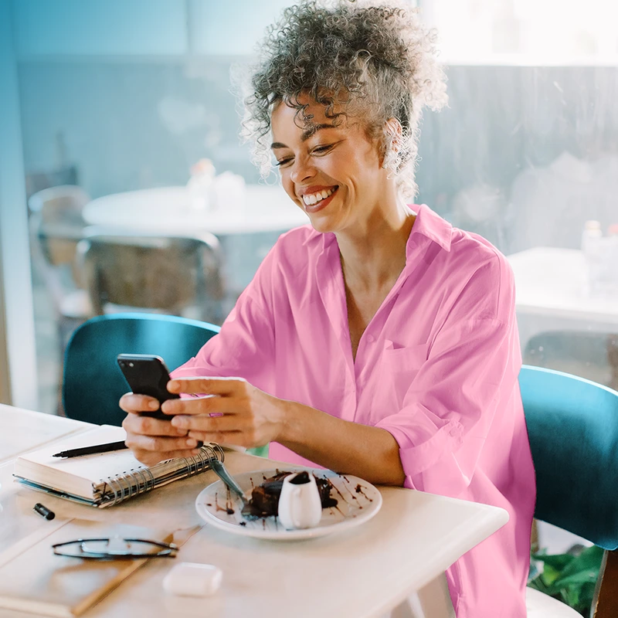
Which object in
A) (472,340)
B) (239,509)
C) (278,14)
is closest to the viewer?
(239,509)

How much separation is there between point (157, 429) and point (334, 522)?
31 cm

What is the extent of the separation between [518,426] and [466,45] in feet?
3.88

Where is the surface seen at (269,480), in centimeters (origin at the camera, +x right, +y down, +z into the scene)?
(-6, 25, 115)

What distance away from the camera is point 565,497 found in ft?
4.66

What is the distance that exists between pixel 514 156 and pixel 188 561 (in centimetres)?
155

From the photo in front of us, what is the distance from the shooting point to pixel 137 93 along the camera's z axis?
2793mm

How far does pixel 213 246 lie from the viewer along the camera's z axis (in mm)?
2705

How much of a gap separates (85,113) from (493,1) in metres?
1.54

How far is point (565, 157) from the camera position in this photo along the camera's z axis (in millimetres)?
2072

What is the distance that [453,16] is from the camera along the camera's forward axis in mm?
2193

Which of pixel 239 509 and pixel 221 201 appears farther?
pixel 221 201

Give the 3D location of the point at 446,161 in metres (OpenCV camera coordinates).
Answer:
(0.39, -0.42, 2.26)

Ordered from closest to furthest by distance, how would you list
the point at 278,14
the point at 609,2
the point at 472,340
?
the point at 472,340
the point at 609,2
the point at 278,14

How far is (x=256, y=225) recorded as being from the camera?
103 inches

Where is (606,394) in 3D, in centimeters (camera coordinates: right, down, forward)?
(50, 14, 134)

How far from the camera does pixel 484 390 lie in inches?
51.4

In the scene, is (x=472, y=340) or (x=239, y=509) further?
(x=472, y=340)

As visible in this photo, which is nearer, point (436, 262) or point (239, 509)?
point (239, 509)

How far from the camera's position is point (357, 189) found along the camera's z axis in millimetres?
1475

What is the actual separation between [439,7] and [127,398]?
1.56 meters

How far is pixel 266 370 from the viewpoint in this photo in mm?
1686

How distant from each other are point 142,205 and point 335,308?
152 centimetres
